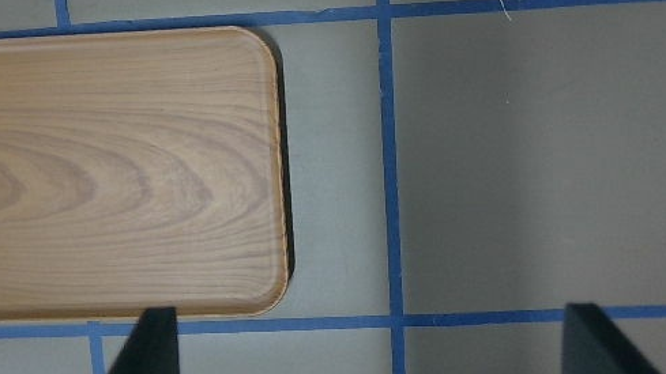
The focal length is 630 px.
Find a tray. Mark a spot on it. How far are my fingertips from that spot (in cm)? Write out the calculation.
Where the fingertips would meet: pixel (365, 321), depth ~ 16.0 cm
Tray: pixel (78, 174), depth ~ 49.6 cm
Forward = object depth - fingertip depth = 49.6 - 16.0 = 33.6 cm
Right of the fingertips ~ -20.0 cm
Down from the fingertips ~ 0.5 cm
Distance = sqrt(forward**2 + right**2 + down**2) = sqrt(33.6**2 + (-20.0)**2 + 0.5**2) = 39.1 cm
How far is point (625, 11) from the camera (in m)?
0.46
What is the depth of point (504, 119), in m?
0.47
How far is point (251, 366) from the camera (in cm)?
50.8
